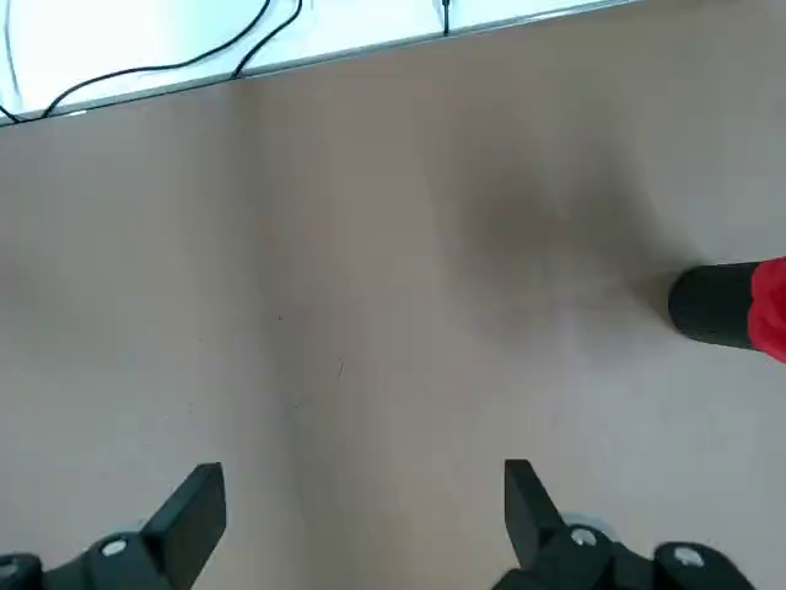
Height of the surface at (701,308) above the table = 3 inches
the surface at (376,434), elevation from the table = 0 inches
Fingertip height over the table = 17 inches
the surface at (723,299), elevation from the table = 5 inches
